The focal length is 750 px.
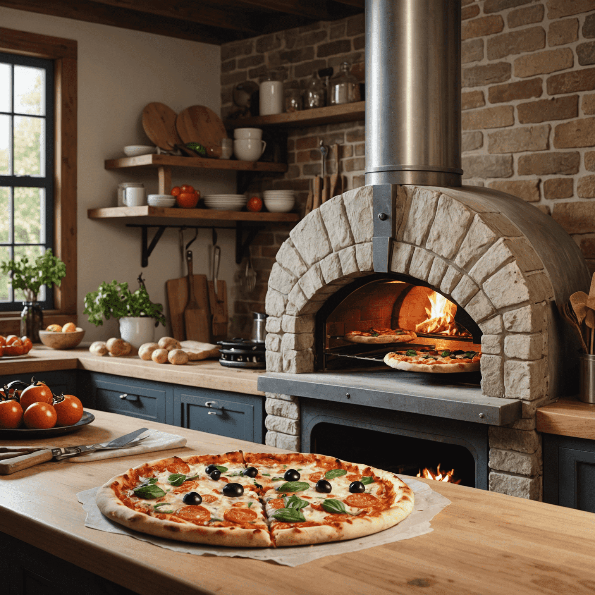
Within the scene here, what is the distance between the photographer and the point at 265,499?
1.54 metres

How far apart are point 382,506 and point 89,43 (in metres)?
4.00

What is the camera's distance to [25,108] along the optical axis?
4531 mm

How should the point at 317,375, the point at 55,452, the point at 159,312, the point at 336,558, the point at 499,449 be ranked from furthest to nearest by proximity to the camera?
1. the point at 159,312
2. the point at 317,375
3. the point at 499,449
4. the point at 55,452
5. the point at 336,558

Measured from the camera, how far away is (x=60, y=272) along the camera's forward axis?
4281 millimetres

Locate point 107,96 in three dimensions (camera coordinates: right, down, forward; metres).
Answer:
(-1.20, -1.27, 4.73)

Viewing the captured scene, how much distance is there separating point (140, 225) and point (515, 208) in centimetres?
261

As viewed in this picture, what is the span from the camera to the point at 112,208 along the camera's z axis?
4520 mm

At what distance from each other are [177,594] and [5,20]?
403 cm

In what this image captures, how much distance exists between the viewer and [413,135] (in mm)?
2965

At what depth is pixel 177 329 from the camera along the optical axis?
16.2 feet

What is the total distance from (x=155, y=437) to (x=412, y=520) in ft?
2.89

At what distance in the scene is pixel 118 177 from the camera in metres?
4.78

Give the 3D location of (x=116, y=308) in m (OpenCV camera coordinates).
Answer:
(-1.04, 0.06, 4.29)

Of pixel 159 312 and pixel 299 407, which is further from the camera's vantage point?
pixel 159 312

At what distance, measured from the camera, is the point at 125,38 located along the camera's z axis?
4805 mm

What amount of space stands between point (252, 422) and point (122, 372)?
867mm

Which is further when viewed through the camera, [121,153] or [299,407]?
[121,153]

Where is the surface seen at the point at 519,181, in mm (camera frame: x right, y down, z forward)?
(1044, -545, 3520)

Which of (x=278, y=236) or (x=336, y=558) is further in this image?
(x=278, y=236)

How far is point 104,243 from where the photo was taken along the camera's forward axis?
15.6 ft

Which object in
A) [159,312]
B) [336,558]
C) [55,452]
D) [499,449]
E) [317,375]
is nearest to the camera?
[336,558]

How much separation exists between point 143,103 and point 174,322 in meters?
1.44
